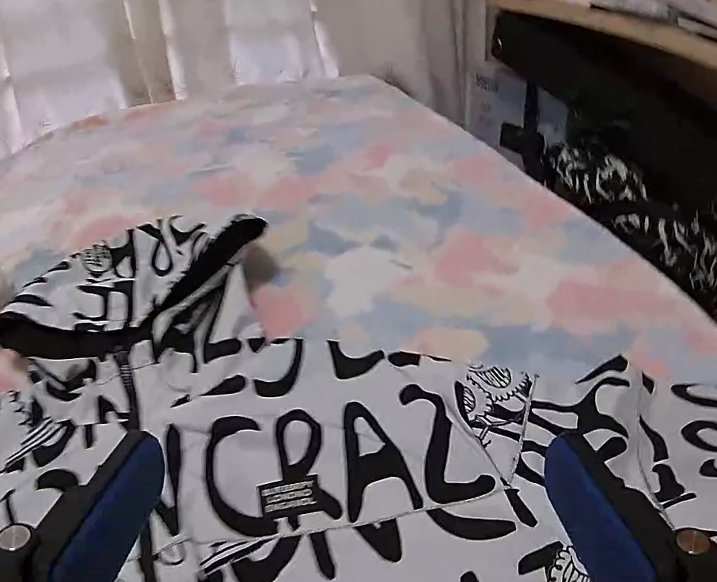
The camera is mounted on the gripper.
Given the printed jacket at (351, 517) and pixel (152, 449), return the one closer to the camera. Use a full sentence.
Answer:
Of pixel (152, 449) and the printed jacket at (351, 517), the one nearer the lens is pixel (152, 449).
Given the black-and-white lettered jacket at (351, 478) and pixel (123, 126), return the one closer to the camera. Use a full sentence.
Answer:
Of pixel (123, 126) and the black-and-white lettered jacket at (351, 478), the one nearer the lens is the black-and-white lettered jacket at (351, 478).
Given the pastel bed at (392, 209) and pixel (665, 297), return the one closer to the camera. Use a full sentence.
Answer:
Of pixel (665, 297) and the pastel bed at (392, 209), the one nearer the lens is pixel (665, 297).
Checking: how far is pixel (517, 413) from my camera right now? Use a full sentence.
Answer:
Looking through the camera, pixel (517, 413) is about 35.6 centimeters away.
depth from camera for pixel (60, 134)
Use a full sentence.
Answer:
From the viewpoint of this photo, pixel (60, 134) is 98.3 centimeters away.
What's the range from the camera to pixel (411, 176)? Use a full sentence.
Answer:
From the lens, pixel (411, 176) is about 66.9 centimeters away.
